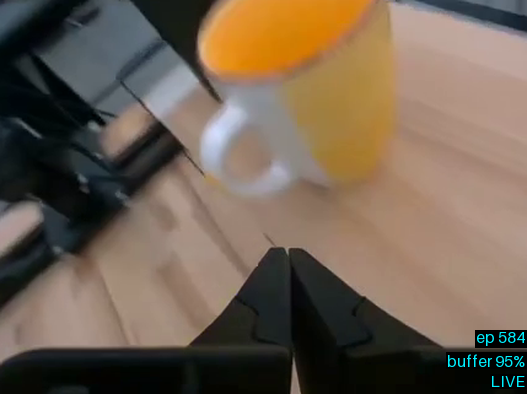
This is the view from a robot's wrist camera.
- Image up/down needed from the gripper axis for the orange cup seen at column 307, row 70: Up
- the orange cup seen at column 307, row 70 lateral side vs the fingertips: Right
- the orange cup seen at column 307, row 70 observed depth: 16.1 centimeters
